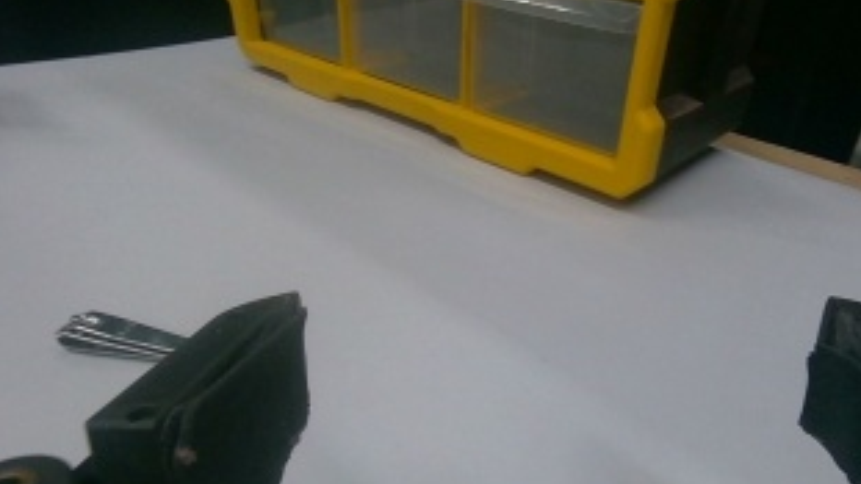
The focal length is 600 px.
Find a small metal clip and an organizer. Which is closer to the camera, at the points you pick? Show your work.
Small metal clip: pixel (98, 333), depth: about 21.8 cm
Organizer: pixel (563, 62), depth: about 33.2 cm
Comparison: 21.8 < 33.2
Answer: small metal clip
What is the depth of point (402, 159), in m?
0.384
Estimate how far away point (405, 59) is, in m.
0.415
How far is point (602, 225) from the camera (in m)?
0.324
